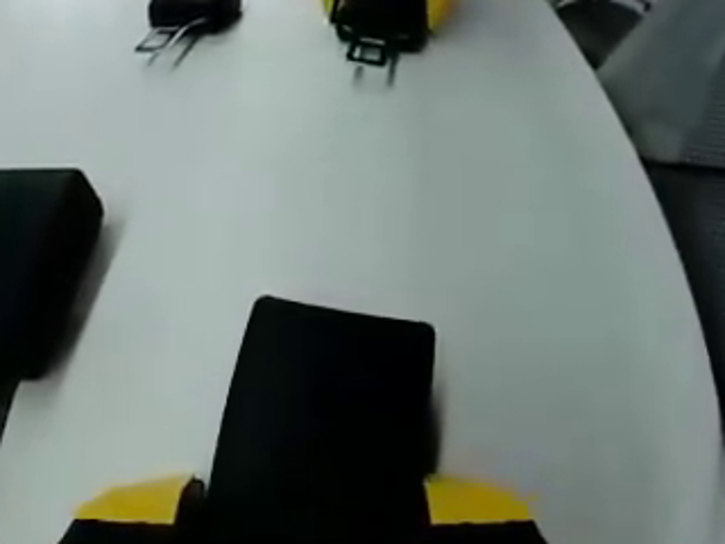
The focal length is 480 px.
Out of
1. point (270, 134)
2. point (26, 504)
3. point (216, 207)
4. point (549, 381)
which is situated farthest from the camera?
point (270, 134)

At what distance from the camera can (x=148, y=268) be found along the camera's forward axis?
15.7cm

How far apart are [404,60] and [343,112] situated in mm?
62

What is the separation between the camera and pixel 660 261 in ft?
0.599

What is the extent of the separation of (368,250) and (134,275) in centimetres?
8.4

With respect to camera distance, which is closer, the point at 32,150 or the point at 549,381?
the point at 549,381

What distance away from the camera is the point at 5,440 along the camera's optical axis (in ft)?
0.378

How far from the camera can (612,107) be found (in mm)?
245

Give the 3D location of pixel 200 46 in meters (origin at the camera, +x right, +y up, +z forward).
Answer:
(-0.090, 0.130, 0.242)

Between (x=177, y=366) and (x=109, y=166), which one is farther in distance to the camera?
(x=109, y=166)

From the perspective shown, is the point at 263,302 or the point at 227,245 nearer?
the point at 263,302

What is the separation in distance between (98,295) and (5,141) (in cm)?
12.5

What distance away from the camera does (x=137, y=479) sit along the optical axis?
118mm

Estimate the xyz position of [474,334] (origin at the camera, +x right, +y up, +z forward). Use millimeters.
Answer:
(38, -21, 156)

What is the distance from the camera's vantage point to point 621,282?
174 millimetres

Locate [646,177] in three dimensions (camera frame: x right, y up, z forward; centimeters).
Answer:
(14.9, 4.5, 21.4)

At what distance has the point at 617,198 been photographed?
0.659ft

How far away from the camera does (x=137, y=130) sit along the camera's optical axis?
198 mm

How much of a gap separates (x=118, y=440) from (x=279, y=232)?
0.300 ft

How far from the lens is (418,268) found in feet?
0.552

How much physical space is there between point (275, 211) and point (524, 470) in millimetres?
125

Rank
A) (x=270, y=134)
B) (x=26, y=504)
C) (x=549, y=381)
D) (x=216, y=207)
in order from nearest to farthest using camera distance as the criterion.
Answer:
(x=26, y=504), (x=549, y=381), (x=216, y=207), (x=270, y=134)

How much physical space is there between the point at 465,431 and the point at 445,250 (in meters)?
0.066
